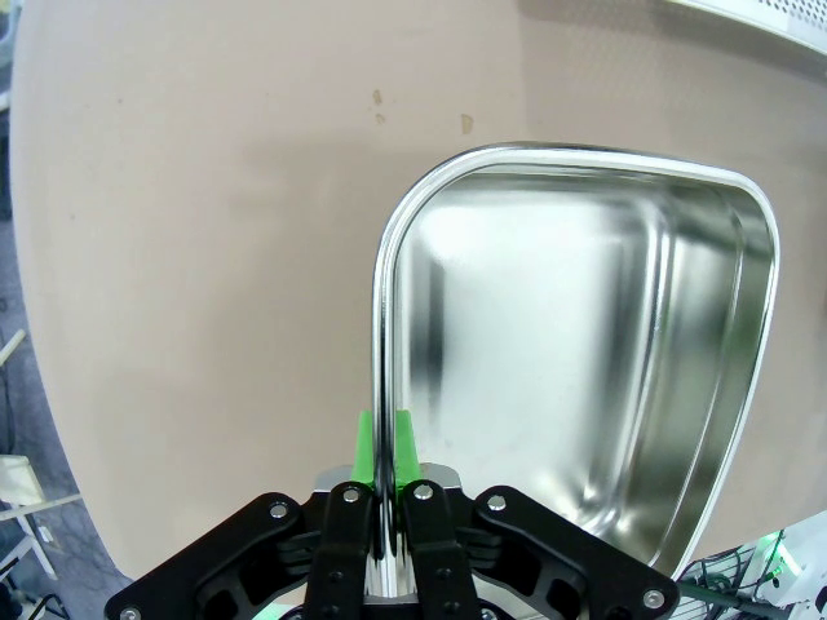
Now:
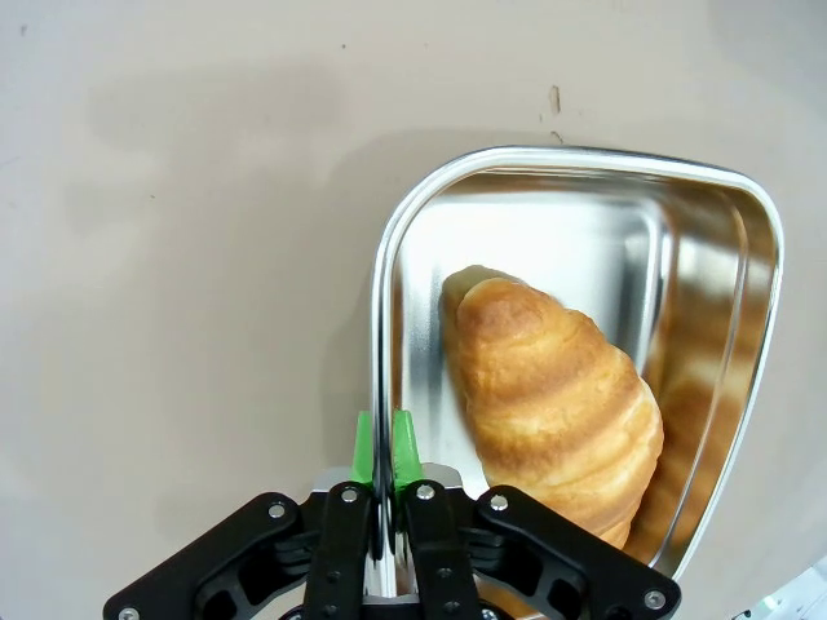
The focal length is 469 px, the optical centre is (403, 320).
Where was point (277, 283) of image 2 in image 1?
[241, 220]
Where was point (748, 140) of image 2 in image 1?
[534, 93]
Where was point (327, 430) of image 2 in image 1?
[273, 300]
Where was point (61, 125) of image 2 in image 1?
[138, 155]
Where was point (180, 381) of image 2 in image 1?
[198, 276]
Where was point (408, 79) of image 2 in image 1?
[292, 113]
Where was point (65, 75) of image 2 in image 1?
[138, 131]
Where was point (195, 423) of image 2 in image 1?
[206, 300]
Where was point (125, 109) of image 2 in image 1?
[168, 145]
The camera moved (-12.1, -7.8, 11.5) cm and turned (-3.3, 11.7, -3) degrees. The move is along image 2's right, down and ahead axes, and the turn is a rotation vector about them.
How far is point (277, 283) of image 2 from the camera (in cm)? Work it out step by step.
Match in image 1: (241, 220)
Lens distortion: too large to triangulate
Estimated depth ≈ 15.0 cm
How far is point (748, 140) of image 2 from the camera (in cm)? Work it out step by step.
Match in image 1: (534, 93)
Lens distortion: too large to triangulate
Estimated depth ≈ 16.2 cm
